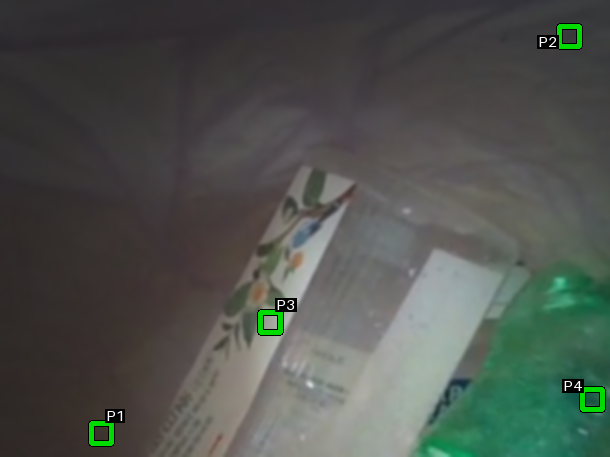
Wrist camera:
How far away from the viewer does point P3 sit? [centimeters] Point P3 sits 23.4cm from the camera.
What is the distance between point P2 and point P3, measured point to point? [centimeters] Point P2 and point P3 are 11.3cm apart.
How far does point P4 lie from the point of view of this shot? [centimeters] Along the camera's viewing axis, point P4 is 21.9cm out.
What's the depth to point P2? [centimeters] The estimated depth of point P2 from the camera is 16.8cm.
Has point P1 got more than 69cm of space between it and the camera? nope
